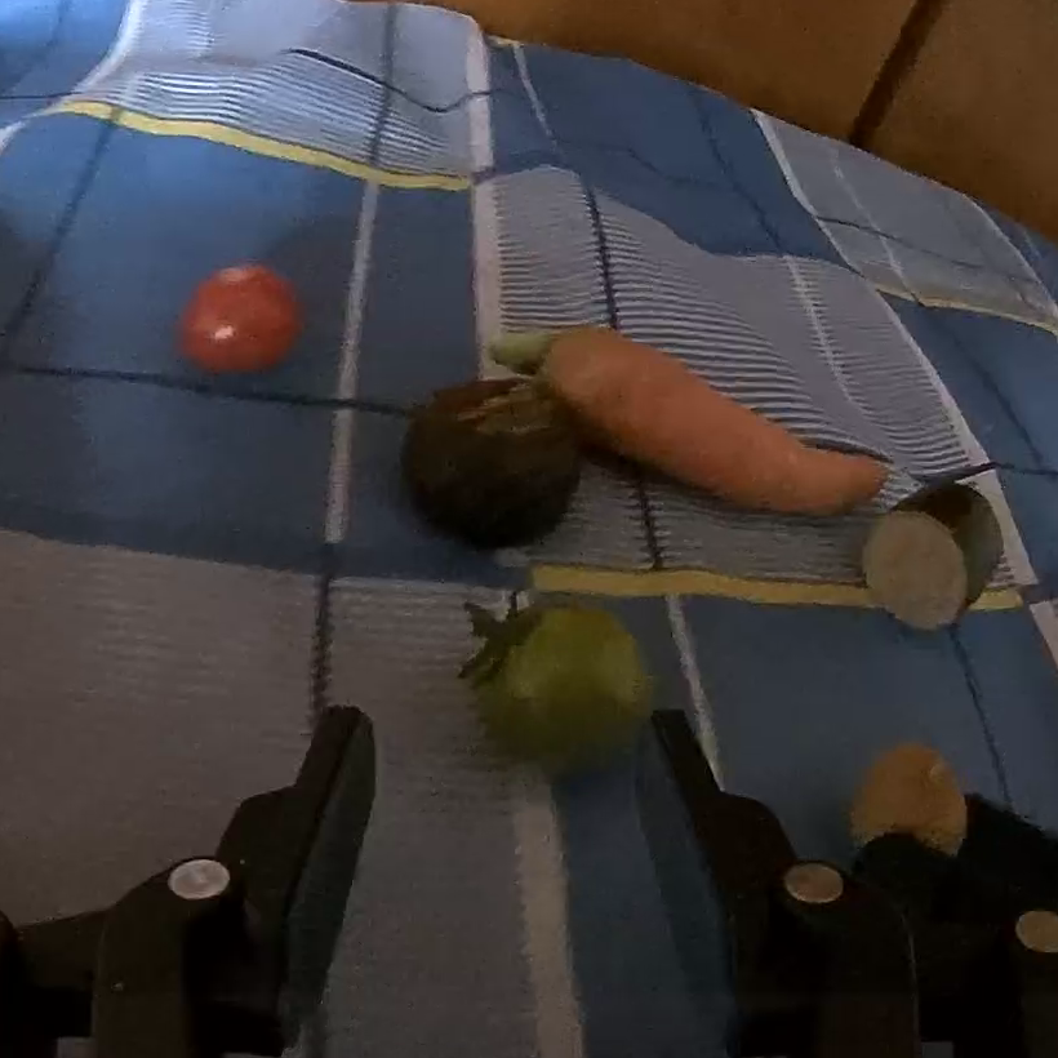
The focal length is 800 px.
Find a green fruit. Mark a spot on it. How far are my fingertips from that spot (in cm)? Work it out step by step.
Where the fingertips would meet: at (499, 726), depth ≈ 13.1 cm
Green fruit: at (568, 687), depth ≈ 13.4 cm
Ahead = object depth − fingertip depth = 13.4 − 13.1 = 0.3 cm
Right of the fingertips ≈ 1.2 cm
Down from the fingertips ≈ -0.6 cm
Distance = √(ahead² + right² + down²) = √(0.3² + 1.2² + (-0.6)²) = 1.4 cm
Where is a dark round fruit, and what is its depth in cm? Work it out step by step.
Position in the image: (493, 461)
Edges: (400, 465), (583, 465)
Size in pixels = 583 − 400 = 183 px
Real size ≈ 4.1 cm
Distance = focal length × real size / size in pixels = 800 × 4.1 / 183 = 17.9 cm
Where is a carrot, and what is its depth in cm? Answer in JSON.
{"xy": [703, 429], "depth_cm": 19.2}
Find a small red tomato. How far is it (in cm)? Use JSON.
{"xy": [239, 319], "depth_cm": 18.0}
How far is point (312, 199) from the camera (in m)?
0.239
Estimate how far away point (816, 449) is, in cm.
22.2
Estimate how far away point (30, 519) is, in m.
0.150
